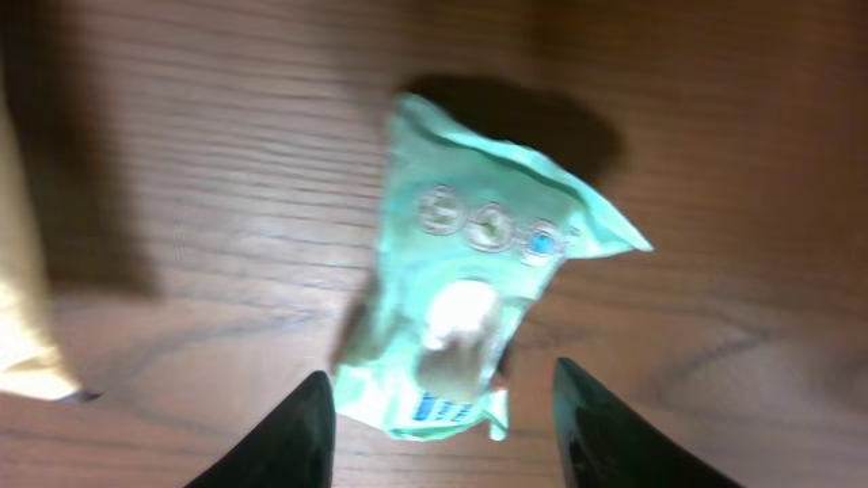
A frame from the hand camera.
Are the gripper fingertips closer than 11 centimetres to the mint packet at 492,216? Format: JSON
Answer:
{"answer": true}
